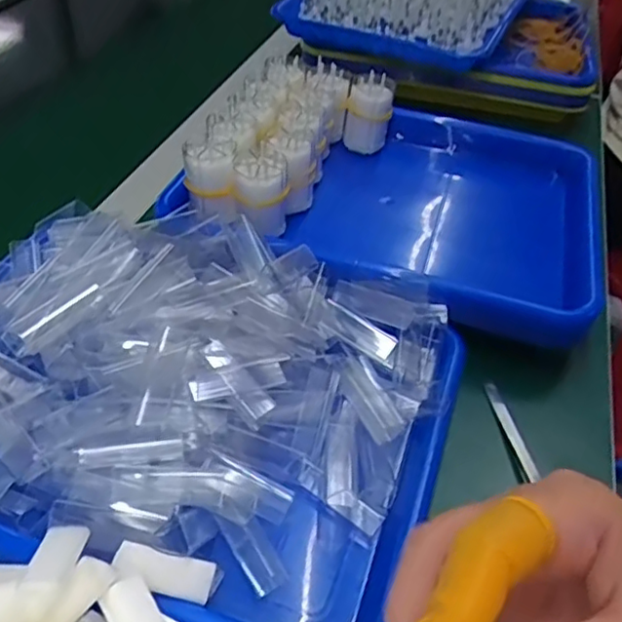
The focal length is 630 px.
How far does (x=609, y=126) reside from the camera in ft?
3.589

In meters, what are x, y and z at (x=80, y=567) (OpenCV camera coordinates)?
(-0.096, 0.107, 0.260)

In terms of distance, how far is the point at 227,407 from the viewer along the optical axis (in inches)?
14.13

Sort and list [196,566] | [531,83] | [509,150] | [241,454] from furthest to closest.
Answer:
[531,83] → [509,150] → [241,454] → [196,566]

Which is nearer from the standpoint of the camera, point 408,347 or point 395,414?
point 395,414

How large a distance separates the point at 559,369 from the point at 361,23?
0.486 meters

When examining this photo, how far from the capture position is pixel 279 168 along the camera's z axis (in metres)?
0.463

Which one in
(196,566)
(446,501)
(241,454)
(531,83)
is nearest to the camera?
(196,566)

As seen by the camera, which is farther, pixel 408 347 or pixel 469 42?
pixel 469 42

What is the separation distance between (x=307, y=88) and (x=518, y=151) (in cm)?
21.4

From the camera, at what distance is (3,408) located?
0.359 metres

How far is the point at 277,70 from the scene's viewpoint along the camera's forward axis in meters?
0.590

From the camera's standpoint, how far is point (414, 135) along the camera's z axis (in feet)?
2.081

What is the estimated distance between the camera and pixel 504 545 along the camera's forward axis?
171mm

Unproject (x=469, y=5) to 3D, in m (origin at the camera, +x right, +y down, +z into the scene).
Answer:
(0.203, -0.391, 0.802)

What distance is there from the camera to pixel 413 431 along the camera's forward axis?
0.381m

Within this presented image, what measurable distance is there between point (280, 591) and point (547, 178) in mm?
460

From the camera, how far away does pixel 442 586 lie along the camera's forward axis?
0.165 m

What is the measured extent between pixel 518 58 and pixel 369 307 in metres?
0.580

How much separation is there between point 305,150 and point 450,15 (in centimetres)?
41.7

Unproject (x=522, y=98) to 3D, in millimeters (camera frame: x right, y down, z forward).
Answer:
(249, -250, 739)

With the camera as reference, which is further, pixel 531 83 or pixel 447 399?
pixel 531 83

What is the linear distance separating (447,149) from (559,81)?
19.7 centimetres
